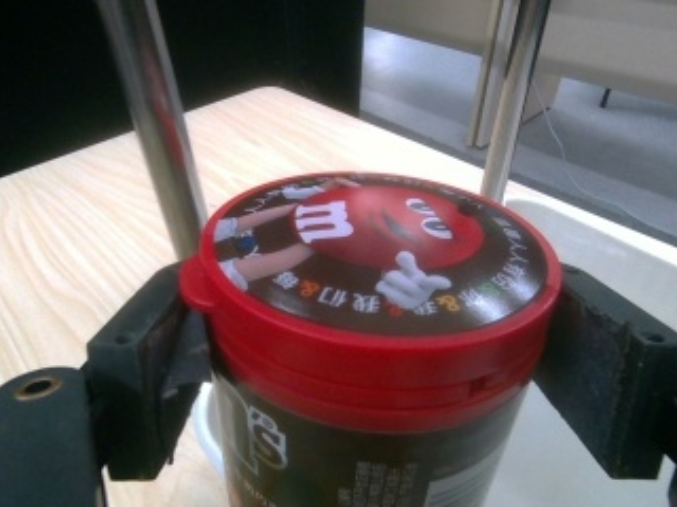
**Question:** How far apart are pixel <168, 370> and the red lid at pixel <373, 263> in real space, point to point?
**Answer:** Pixel <168, 370> and the red lid at pixel <373, 263> sit about 37 millimeters from each other.

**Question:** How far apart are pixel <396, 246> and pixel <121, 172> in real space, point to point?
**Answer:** Pixel <396, 246> and pixel <121, 172> sit about 412 millimeters from each other.

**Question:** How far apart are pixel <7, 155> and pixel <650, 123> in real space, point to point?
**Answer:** Pixel <7, 155> and pixel <650, 123> sit about 2086 millimeters from each other.

